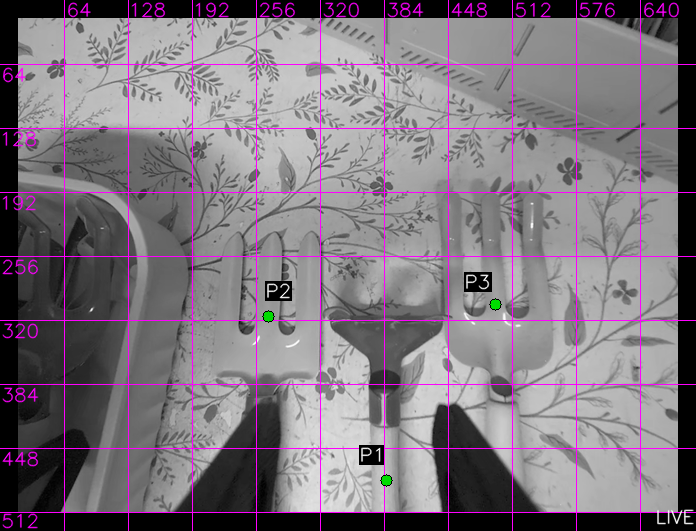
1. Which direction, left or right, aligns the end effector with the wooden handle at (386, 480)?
Right, judging by the image.
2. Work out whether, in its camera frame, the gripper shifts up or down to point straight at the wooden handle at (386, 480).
Down, in the image.
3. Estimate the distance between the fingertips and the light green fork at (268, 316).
approx 6.1 inches
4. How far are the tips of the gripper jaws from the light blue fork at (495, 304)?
The fingertips are 6.2 inches from the light blue fork at (495, 304).
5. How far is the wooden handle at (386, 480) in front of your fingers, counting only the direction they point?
Estimated 2.2 inches.
